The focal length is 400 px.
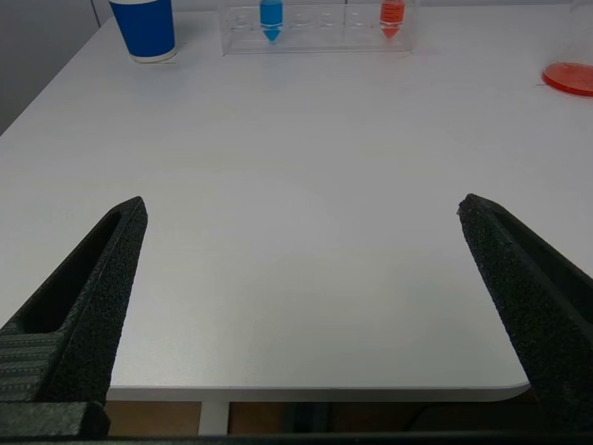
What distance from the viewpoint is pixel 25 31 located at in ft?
2.130

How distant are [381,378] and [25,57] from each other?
0.803m

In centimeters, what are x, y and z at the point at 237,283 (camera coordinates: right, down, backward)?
(-3.9, 4.0, -26.3)

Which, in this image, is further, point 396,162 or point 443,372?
point 396,162

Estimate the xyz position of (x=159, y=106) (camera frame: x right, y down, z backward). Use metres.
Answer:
(-0.148, -0.124, -0.419)

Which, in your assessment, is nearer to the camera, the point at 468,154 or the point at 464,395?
the point at 464,395

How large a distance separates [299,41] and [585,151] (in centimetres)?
33.6

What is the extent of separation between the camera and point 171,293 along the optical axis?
25.6cm

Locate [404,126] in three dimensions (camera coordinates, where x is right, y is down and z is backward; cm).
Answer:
(10.4, -9.4, -39.3)

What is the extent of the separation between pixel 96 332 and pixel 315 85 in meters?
0.410

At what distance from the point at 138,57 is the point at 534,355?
518 millimetres

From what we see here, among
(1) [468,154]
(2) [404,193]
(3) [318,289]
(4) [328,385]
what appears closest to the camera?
(4) [328,385]

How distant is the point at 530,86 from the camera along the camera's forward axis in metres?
0.448

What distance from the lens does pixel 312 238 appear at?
291mm

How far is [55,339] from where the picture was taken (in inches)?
2.79

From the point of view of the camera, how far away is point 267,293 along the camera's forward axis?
257mm

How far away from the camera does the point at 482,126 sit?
1.296ft

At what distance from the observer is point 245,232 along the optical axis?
296 mm

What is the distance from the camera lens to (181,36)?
0.543m

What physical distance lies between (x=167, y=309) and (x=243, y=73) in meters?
0.318

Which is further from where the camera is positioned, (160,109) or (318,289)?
(160,109)

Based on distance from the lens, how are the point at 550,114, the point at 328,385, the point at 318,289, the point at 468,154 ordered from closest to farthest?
the point at 328,385 → the point at 318,289 → the point at 468,154 → the point at 550,114

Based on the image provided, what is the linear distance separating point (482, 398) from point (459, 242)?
109 millimetres
